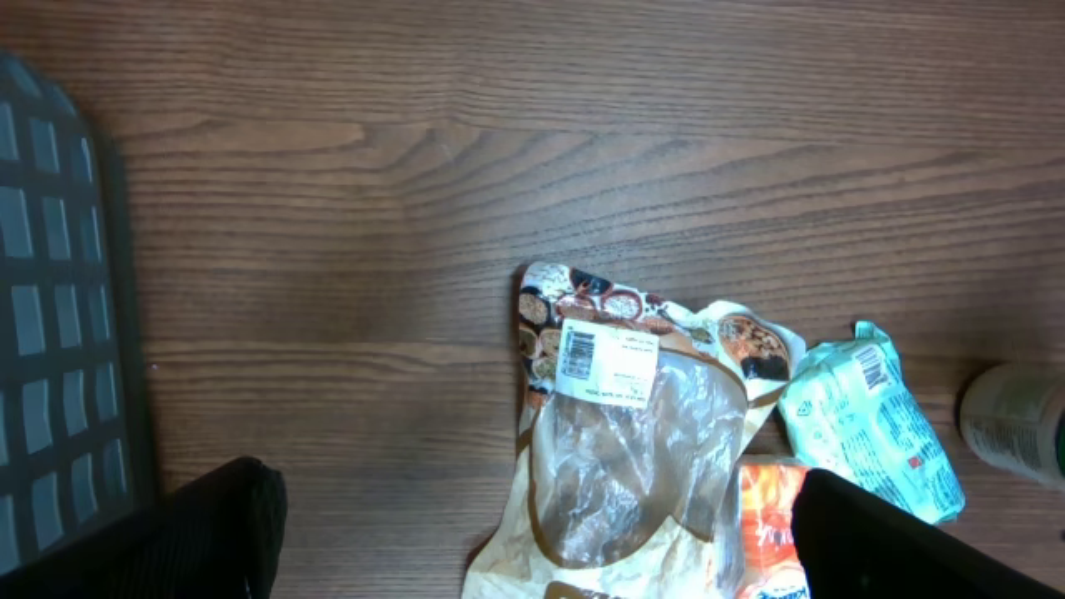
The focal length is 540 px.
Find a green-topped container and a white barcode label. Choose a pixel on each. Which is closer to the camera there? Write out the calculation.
Green-topped container: at (1014, 423), depth ~ 29.9 cm
White barcode label: at (603, 361), depth ~ 27.0 cm
Comparison: 27.0 < 29.9
Closer to the camera: white barcode label
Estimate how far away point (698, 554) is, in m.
0.270
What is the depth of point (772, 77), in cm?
32.0
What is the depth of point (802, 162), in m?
0.324
